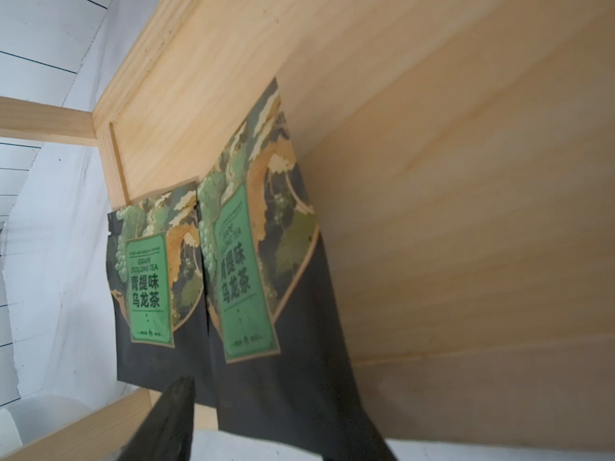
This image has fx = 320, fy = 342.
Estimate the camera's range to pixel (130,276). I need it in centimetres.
15.8 cm
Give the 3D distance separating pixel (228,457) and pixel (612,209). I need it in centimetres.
18.4 cm
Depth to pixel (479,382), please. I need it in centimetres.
8.3 cm
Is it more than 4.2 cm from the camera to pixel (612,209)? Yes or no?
yes
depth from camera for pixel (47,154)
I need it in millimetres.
313 mm
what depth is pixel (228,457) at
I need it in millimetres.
170 mm
